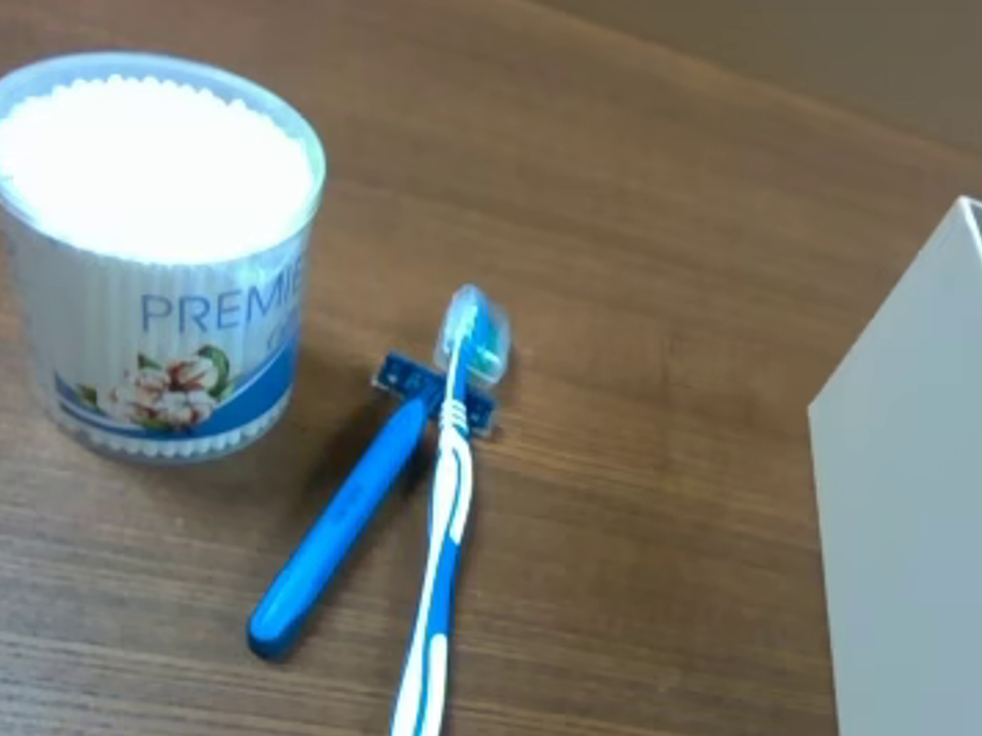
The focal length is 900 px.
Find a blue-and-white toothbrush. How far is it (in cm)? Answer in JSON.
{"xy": [434, 583], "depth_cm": 24.7}
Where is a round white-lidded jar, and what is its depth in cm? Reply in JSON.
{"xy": [155, 249], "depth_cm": 20.7}
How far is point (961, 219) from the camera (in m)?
0.284
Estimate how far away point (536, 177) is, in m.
0.419
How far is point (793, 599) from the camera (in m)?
0.300
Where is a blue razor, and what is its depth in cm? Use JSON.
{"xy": [346, 516], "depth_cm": 24.9}
